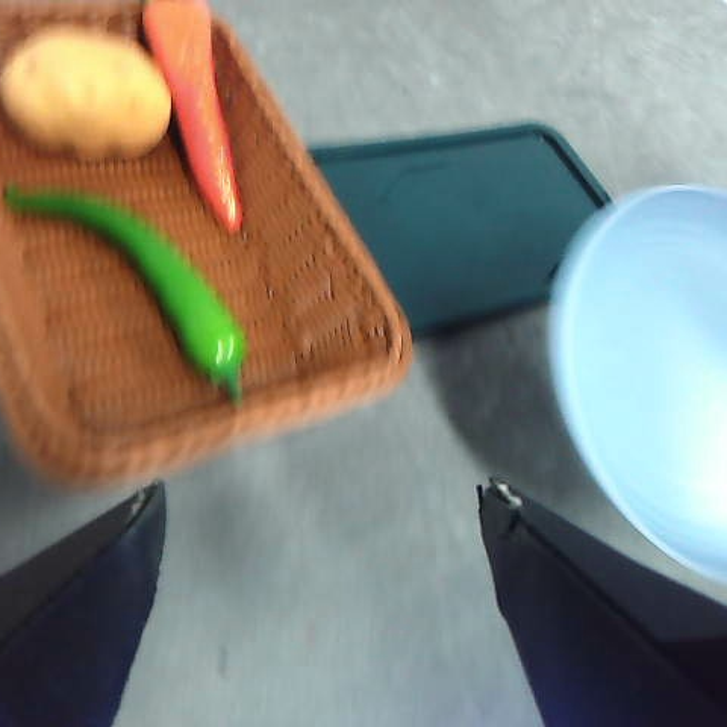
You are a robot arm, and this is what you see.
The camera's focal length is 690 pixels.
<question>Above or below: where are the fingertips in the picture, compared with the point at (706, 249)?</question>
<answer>below</answer>
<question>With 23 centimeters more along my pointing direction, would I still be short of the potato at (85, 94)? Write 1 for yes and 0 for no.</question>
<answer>1</answer>
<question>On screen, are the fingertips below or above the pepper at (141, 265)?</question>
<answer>below</answer>
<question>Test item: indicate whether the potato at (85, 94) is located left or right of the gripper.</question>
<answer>left</answer>
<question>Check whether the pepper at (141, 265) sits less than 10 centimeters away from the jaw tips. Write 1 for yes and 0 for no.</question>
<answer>0</answer>
